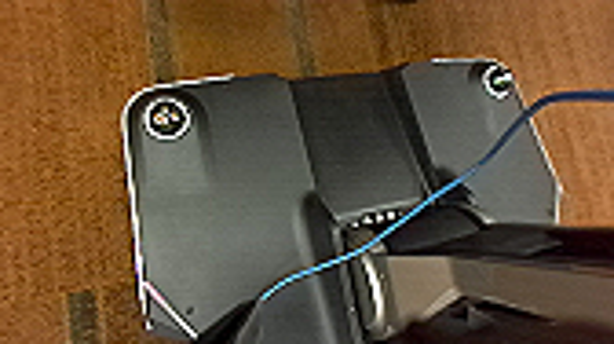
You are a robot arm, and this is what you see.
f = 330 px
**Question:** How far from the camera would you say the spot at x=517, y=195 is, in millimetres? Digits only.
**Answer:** 532

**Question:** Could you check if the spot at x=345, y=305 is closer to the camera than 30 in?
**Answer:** yes

